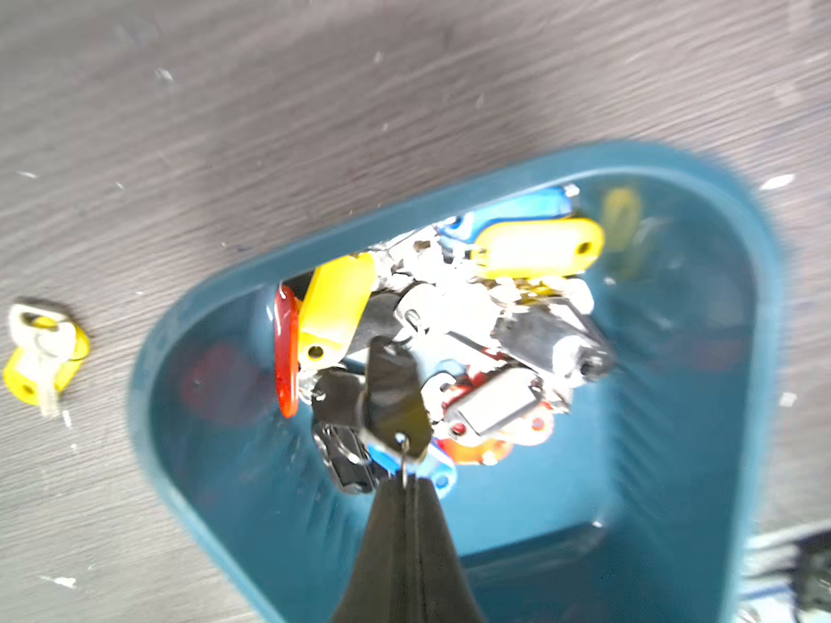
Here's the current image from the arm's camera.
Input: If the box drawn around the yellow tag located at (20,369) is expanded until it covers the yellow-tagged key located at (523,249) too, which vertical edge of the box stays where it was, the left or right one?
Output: left
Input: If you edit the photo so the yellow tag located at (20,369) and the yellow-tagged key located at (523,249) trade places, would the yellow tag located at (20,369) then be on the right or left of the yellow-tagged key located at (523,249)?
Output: right
